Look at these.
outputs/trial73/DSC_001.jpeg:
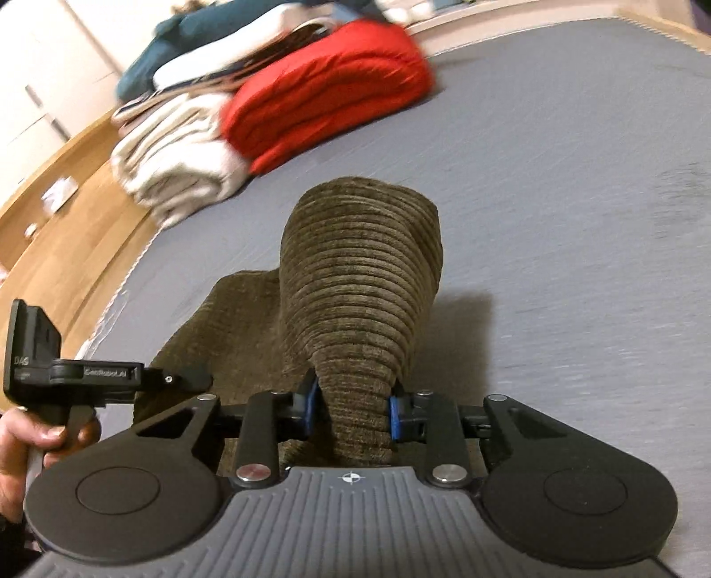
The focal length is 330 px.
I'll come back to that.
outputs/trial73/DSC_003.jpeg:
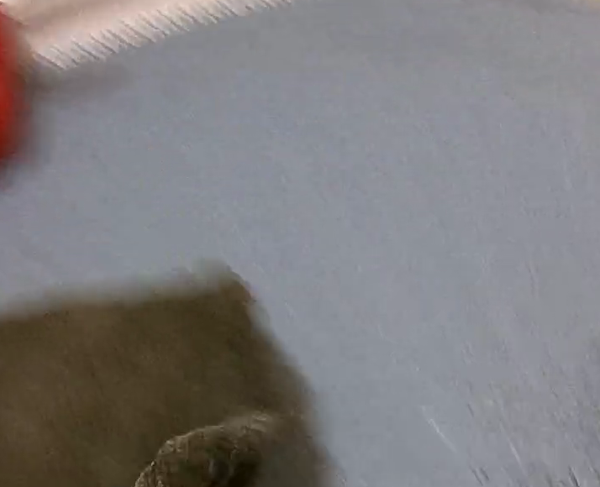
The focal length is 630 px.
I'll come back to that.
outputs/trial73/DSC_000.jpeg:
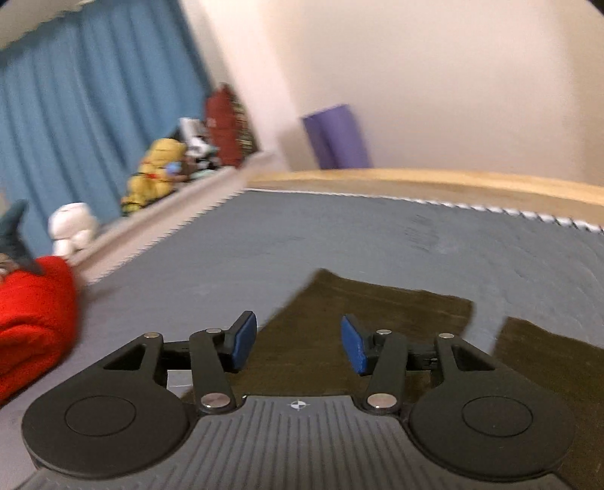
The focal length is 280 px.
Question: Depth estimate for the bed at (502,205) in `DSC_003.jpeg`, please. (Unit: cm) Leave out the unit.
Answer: 40.5

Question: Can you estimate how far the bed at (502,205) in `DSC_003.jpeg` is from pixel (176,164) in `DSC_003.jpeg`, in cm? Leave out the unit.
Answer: 28.7

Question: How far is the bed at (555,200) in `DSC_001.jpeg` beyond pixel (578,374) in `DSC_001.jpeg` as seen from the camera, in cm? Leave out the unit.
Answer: 12.1

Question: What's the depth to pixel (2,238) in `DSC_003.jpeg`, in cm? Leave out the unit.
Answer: 50.1

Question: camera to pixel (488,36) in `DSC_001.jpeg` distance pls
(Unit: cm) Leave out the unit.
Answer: 86.6

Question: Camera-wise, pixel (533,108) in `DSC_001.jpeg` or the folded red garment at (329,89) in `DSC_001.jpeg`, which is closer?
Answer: pixel (533,108) in `DSC_001.jpeg`

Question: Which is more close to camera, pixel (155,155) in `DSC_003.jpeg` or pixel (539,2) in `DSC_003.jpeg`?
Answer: pixel (155,155) in `DSC_003.jpeg`

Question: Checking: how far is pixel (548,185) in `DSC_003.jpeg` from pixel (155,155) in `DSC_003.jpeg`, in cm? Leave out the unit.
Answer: 35.2

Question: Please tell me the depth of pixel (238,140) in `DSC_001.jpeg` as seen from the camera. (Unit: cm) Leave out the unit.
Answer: 84.1

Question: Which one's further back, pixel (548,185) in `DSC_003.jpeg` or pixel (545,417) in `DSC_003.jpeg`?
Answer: pixel (548,185) in `DSC_003.jpeg`

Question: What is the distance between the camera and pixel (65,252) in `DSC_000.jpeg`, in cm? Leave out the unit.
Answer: 86.2

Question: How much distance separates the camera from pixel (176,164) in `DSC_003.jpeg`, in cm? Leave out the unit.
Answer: 55.1

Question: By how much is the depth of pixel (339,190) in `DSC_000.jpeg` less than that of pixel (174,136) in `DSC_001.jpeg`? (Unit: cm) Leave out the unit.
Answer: 13.5

